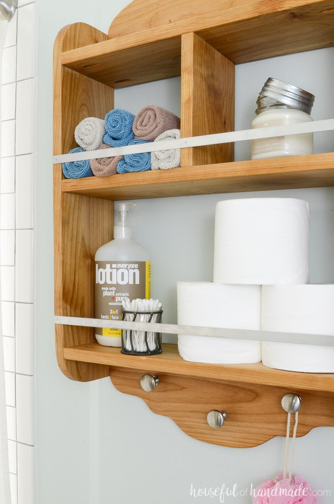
**Question:** Check whether the width of the mason jar candle is under 21 cm. Yes or no?
**Answer:** Yes.

**Question:** What's larger, the lotion bottle or the white hanging cord near (287, 445)?
**Answer:** lotion bottle

**Question:** For a two-finger grasp, how wide is the lotion bottle in centimetres? No need to be exact. Just the number.
**Answer:** 8

**Question:** Longest side of the glass jar of cotton swabs — how long in centimetres? No need to be exact. Just the number.
**Answer:** 8

**Question:** will need to grip the toilet paper roll near (262, 241), how wide is it
Measure in centimetres. No need to be exact. Just the number.
**Answer:** 12

**Question:** In this picture, how far from the camera is the white hanging cord near (287, 445) in centimetres? No need to be exact. Just the number.
**Answer:** 98

**Question:** Which has the lower depth value, the lotion bottle or the toilet paper roll near (262, 241)?
**Answer:** toilet paper roll

**Question:** Could you tell me whether the glass jar of cotton swabs would fit into a gap 10 cm wide? Yes or no?
**Answer:** Yes.

